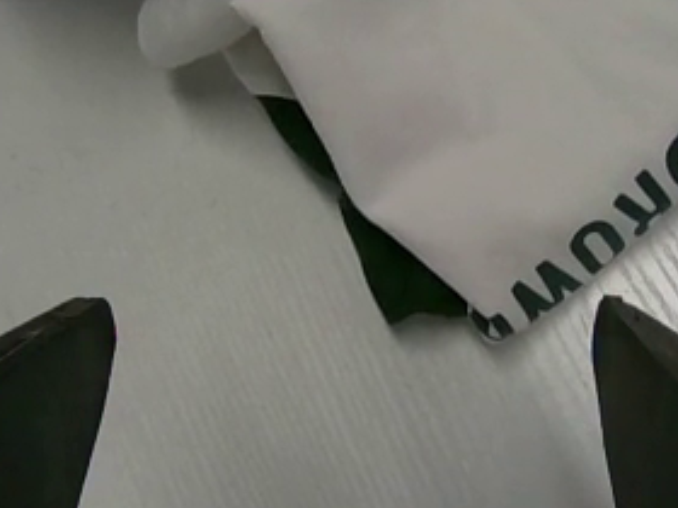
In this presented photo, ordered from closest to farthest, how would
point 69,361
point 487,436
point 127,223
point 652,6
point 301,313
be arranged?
1. point 69,361
2. point 652,6
3. point 487,436
4. point 301,313
5. point 127,223

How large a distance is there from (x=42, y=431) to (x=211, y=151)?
213mm

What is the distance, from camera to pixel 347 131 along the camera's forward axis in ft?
0.86

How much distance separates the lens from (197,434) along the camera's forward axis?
1.017 feet

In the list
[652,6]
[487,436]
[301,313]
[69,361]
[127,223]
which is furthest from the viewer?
[127,223]

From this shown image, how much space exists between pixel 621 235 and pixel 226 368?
13.2 cm

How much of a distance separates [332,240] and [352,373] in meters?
0.04

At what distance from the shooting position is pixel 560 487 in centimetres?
27.4

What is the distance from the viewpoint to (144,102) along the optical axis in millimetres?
341

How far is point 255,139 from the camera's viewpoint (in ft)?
1.07

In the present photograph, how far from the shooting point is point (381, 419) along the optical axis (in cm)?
29.3

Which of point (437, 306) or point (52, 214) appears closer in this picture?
point (437, 306)

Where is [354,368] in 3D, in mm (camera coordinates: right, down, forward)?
(5, 36, 299)

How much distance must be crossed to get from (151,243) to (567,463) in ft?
0.51

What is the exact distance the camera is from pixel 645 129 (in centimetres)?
25.3

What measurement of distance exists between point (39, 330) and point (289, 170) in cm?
19.5

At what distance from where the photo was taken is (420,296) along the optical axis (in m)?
0.27

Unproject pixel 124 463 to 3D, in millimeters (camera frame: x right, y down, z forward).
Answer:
(-69, 68, 315)

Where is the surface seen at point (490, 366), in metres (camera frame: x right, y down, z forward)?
(0.046, 0.034, 0.287)

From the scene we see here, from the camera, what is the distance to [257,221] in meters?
0.32

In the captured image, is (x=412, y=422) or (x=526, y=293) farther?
(x=412, y=422)

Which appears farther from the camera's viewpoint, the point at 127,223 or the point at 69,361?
the point at 127,223

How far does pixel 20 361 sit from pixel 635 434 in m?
0.08
